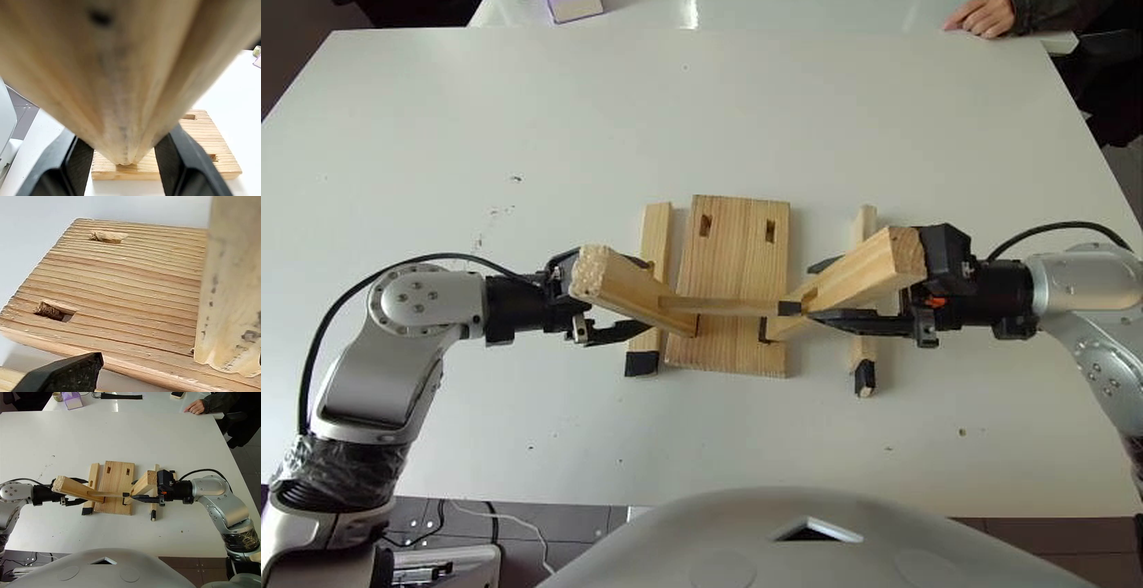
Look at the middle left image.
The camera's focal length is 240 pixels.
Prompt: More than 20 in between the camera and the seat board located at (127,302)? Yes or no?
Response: no

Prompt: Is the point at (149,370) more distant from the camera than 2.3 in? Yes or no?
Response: yes

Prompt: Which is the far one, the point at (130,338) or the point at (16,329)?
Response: Comparing the point at (16,329) and the point at (130,338), the more distant object is the point at (16,329).

